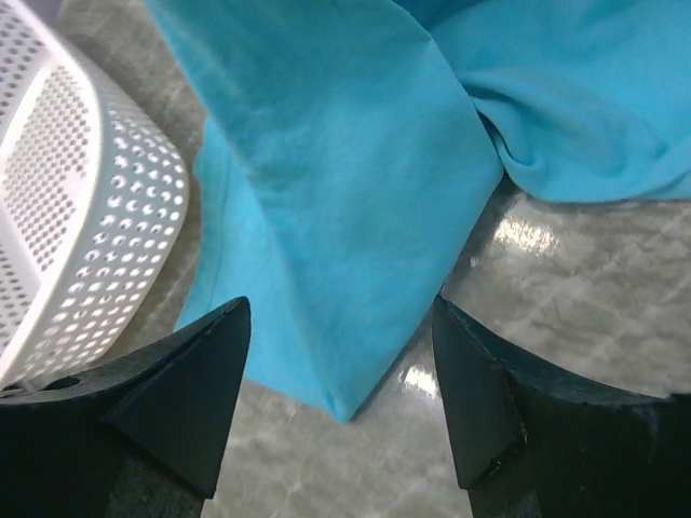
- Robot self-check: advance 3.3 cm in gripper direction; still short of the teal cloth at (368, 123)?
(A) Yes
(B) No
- (A) Yes
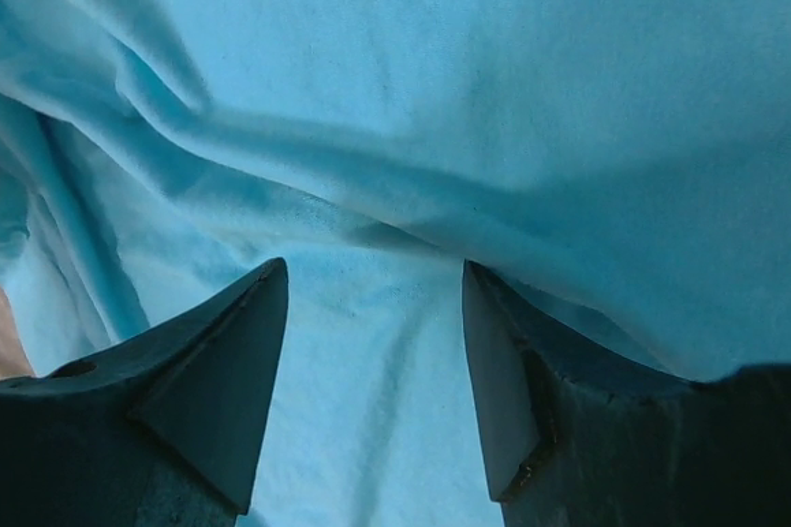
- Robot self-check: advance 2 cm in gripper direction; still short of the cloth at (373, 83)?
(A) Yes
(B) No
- (A) Yes
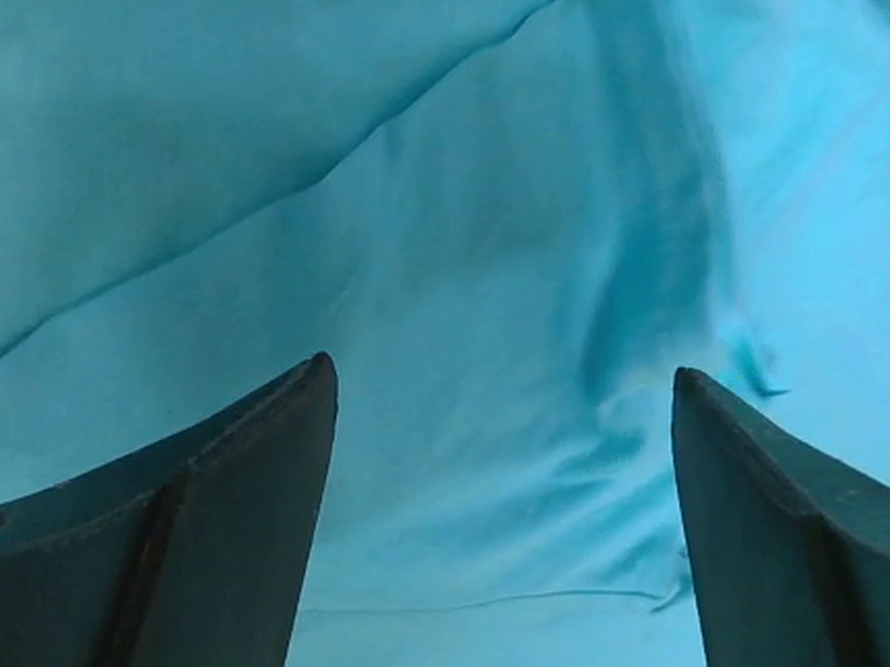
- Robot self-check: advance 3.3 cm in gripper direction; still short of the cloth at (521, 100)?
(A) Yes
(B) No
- (A) Yes
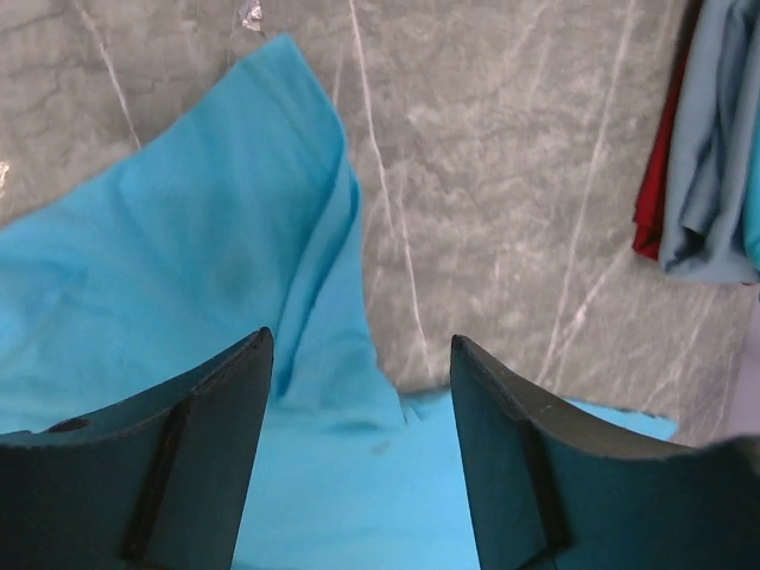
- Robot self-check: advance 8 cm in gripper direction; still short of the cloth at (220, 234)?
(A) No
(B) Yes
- (A) No
